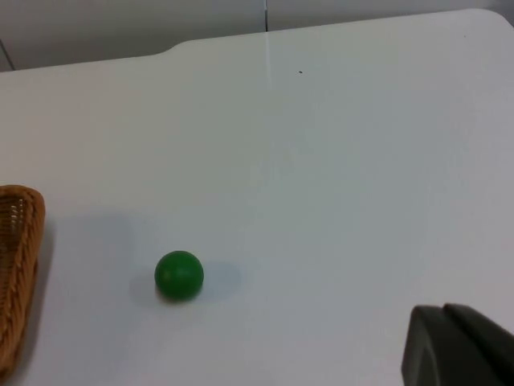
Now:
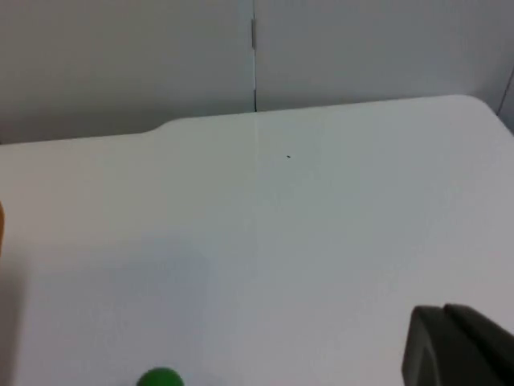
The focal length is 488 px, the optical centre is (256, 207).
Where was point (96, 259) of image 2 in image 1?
[114, 168]
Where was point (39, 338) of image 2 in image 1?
[62, 236]
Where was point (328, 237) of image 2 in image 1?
[341, 142]
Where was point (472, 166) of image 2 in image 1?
[487, 72]
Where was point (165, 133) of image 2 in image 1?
[176, 54]
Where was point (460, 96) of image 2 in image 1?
[476, 9]
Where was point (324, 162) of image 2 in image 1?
[337, 75]
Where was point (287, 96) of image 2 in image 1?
[299, 15]
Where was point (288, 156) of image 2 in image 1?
[300, 72]
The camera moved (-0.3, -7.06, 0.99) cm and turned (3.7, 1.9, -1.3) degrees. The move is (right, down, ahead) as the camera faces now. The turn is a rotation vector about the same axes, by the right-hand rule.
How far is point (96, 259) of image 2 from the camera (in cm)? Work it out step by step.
In image 1: (114, 168)
Lens distortion: small
With the camera's turn undone = (114, 168) rotated by (-3.7, -1.9, 1.3) degrees = (97, 196)
Parallax in y = 196 - 259 = -63 px
Pixels from centre = 196 - 207 = -11 px
Depth = (focal length · move down - pixels from centre · move ahead) / parallax = (488 · (-7.06) - (-11) · 0.99) / (-63) = (-3445.28 - (-10.89)) / (-63) = -3434.39 / (-63) = 54.5 cm
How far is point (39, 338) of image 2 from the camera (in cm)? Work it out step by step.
In image 1: (62, 236)
Lens distortion: small
With the camera's turn undone = (62, 236) rotated by (-3.7, -1.9, 1.3) degrees = (41, 264)
Parallax in y = 264 - 338 = -74 px
Pixels from centre = 264 - 207 = 57 px
Depth = (focal length · move down - pixels from centre · move ahead) / parallax = (488 · (-7.06) - 57 · 0.99) / (-74) = (-3445.28 - 56.43) / (-74) = -3501.71 / (-74) = 47.3 cm
